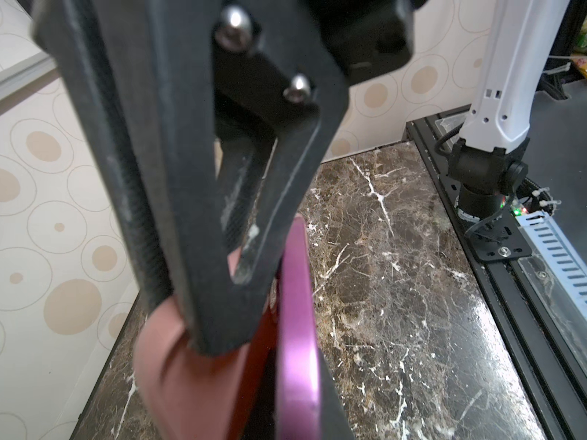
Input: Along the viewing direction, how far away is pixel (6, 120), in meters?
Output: About 0.462 m
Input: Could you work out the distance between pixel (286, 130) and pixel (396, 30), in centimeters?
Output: About 3.5 cm
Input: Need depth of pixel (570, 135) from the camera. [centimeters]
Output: About 46.4 cm
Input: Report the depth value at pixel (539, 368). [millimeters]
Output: About 292 mm
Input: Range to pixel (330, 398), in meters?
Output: About 0.065 m
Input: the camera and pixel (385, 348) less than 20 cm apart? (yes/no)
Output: No
